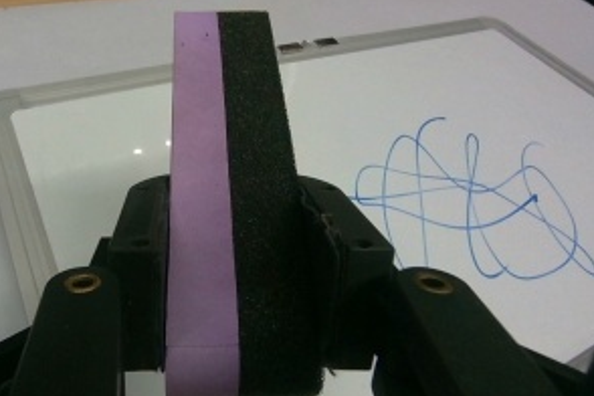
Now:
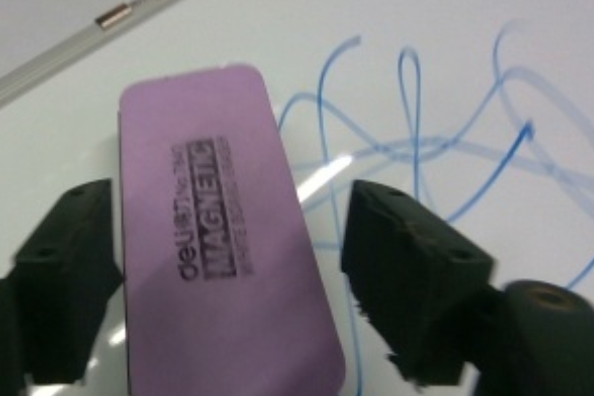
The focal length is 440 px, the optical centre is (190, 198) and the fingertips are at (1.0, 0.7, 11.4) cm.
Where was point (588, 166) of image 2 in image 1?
[564, 226]
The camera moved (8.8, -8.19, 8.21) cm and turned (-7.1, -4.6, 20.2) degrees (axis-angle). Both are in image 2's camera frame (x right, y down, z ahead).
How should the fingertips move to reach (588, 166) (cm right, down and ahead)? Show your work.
Match in image 1: (564, 226)
Lens distortion: small
Corrected for the turn = (564, 226) rotated by (7.1, 4.6, -20.2) degrees = (612, 22)
Shift in y = 22 - 166 = -144 px
Pixels from centre = 22 - 198 = -176 px
Depth = (focal length * move down - pixels from centre * move ahead) / shift = (440 * (-8.19) - (-176) * 8.21) / (-144) = (-3603.6 - (-1444.96)) / (-144) = -2158.64 / (-144) = 15.0 cm
Right of the camera = (x - centre x) * depth / focal length = (588 - 190) * 15.0 / 440 = 13.6 cm
Down from the camera = (y - centre y) * depth / focal length = (166 - 198) * 15.0 / 440 = -1.1 cm
From the fingertips = (right, down, depth) - fingertips = (13.6, -1.1, 15.0) - (1.0, 0.7, 11.4) = (12.6, -1.8, 3.6) cm
Between the fingers? no
